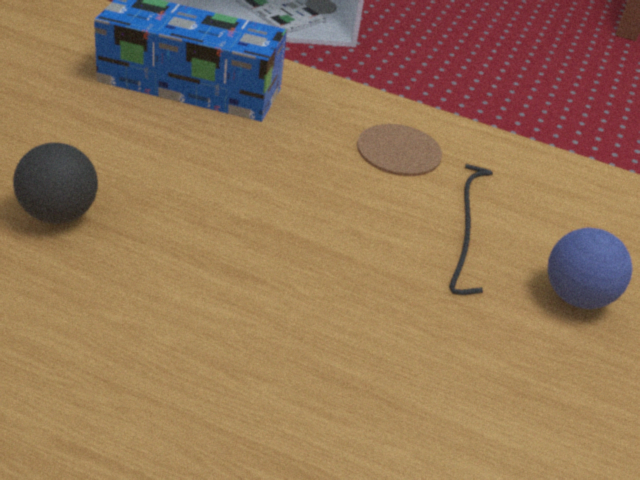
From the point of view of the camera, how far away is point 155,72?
33.78 inches

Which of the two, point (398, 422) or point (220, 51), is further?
point (220, 51)

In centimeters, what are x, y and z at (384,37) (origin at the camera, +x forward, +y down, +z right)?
(255.0, -60.6, 19.3)

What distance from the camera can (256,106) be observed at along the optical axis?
85.4 cm

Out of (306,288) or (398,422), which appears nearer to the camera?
(398,422)

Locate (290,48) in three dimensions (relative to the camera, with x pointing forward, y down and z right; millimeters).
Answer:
(2426, -545, -84)

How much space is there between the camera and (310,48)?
8.008 feet

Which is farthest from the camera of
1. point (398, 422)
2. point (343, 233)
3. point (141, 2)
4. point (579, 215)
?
point (141, 2)

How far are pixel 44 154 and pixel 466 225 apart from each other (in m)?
0.368

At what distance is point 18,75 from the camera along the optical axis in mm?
874

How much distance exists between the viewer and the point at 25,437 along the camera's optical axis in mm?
552

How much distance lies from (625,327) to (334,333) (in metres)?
0.245

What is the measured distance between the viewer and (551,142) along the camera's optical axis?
2.219m

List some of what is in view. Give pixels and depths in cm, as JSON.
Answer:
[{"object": "coaster", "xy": [399, 150], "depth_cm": 85.0}, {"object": "ball", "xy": [589, 268], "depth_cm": 66.9}]

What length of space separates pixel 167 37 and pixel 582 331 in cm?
47.3

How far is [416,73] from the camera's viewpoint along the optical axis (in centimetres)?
240.7

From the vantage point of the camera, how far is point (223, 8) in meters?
2.531

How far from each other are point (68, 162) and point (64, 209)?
37 millimetres
